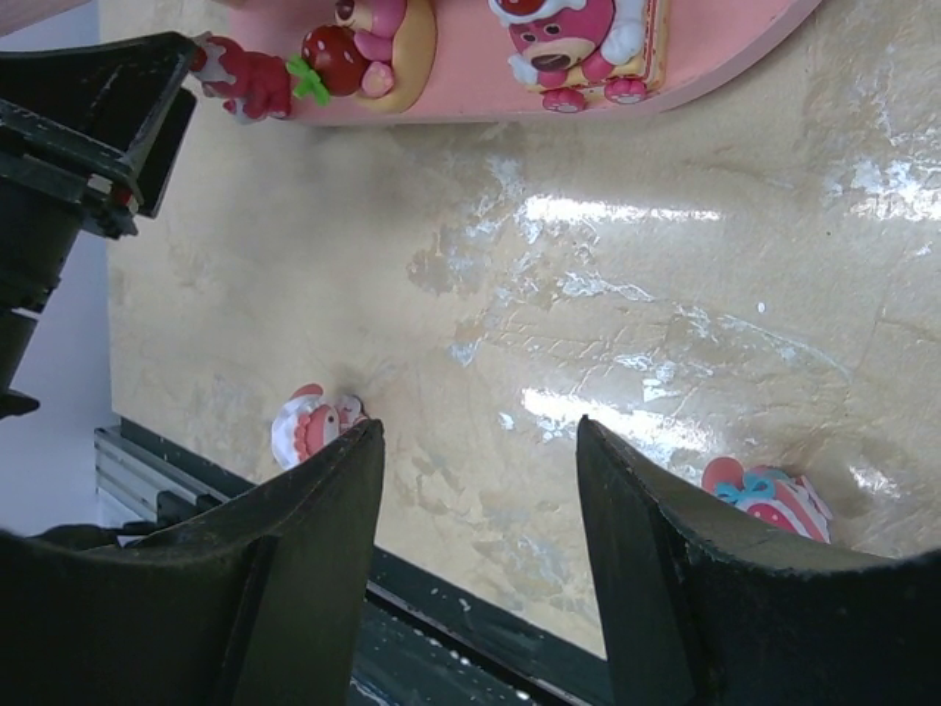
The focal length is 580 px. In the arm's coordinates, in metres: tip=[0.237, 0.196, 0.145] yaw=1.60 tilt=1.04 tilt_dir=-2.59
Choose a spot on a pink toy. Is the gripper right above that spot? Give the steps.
Pink toy: at (768, 497)
Going straight down, the gripper lands at: (677, 395)
Gap right in the image ≈ 0.049 m
Gap up in the image ≈ -0.027 m
Image right, in the arm's axes = (cos(yaw), sin(yaw)) = (cos(1.60), sin(1.60)) = (-0.029, 1.000)
Image up, in the arm's axes = (-sin(yaw), cos(yaw)) = (-1.000, -0.029)
Move = gap right * image right + gap up * image up = 0.049 * (-0.029, 1.000) + (-0.027) * (-1.000, -0.029) = (0.026, 0.050) m
Target = tip + move = (0.237, 0.196) + (0.026, 0.050) = (0.263, 0.246) m
Distance to move = sqrt(0.026^2 + 0.050^2) = 0.056 m
Lined up (within 0.02 m)? 0.056 >= 0.02, so no
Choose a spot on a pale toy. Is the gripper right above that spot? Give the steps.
Pale toy: at (312, 427)
Going straight down, the gripper lands at: (677, 395)
Gap right in the image ≈ -0.204 m
Gap up in the image ≈ -0.028 m
Image right, in the arm's axes = (cos(yaw), sin(yaw)) = (cos(1.60), sin(1.60)) = (-0.029, 1.000)
Image up, in the arm's axes = (-sin(yaw), cos(yaw)) = (-1.000, -0.029)
Move = gap right * image right + gap up * image up = -0.204 * (-0.029, 1.000) + (-0.028) * (-1.000, -0.029) = (0.034, -0.203) m
Target = tip + move = (0.237, 0.196) + (0.034, -0.203) = (0.271, -0.007) m
Distance to move = sqrt(0.034^2 + (-0.203)^2) = 0.206 m
Lined up (within 0.02 m)? 0.206 >= 0.02, so no
